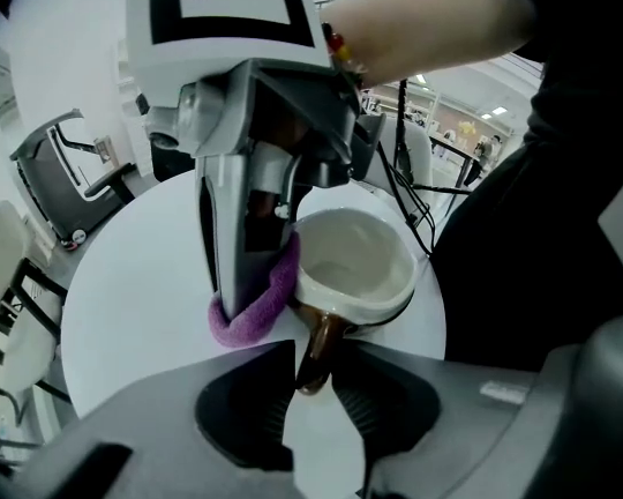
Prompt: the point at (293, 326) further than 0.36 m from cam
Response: No

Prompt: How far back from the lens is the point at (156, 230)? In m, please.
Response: 0.203 m

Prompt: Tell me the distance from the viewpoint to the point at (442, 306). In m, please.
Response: 0.187 m

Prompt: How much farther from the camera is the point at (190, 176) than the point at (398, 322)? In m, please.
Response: 0.136 m

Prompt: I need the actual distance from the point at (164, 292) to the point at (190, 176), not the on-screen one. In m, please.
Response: 0.268 m

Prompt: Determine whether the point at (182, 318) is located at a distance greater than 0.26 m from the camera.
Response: No

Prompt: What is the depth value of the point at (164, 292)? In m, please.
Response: 0.151 m

